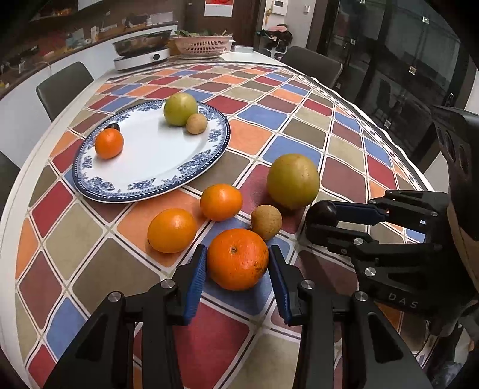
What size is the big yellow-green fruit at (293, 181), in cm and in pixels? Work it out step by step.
Actual size ≈ 4.9 cm
Edges: (281, 206), (306, 156)
Size in pixels = √((306 − 281)² + (206 − 156)²) = 56 px
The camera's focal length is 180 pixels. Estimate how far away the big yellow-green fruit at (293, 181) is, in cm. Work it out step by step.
Distance = focal length × actual size ÷ size in pixels = 180 × 4.9 ÷ 56 = 15.8 cm
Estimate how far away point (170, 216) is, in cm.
12.6
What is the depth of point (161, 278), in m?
0.124
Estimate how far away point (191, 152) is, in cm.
20.3
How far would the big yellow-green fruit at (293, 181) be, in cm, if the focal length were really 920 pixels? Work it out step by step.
Distance = focal length × actual size ÷ size in pixels = 920 × 4.9 ÷ 56 = 80.5 cm
